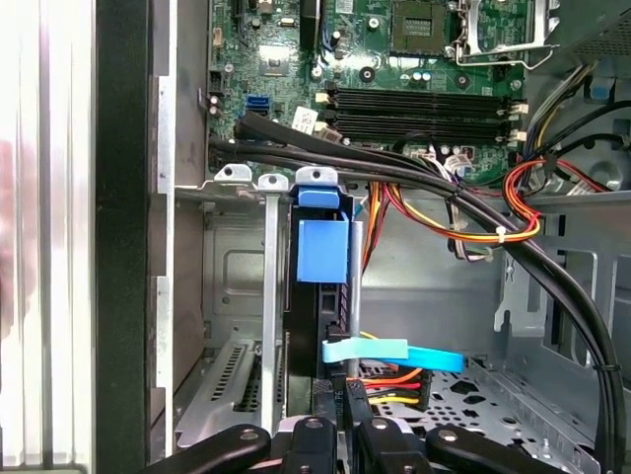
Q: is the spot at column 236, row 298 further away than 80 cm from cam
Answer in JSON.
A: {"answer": false}
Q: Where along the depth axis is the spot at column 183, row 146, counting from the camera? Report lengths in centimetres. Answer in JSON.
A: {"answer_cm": 23.7}
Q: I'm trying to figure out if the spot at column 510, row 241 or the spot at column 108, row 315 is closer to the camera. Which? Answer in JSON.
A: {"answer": "spot at column 108, row 315"}
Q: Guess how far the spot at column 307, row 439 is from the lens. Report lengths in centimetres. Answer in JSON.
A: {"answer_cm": 10.3}
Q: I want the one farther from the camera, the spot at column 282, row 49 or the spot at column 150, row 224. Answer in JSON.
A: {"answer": "spot at column 282, row 49"}
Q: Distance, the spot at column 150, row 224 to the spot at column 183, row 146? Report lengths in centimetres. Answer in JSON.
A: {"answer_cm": 10.6}
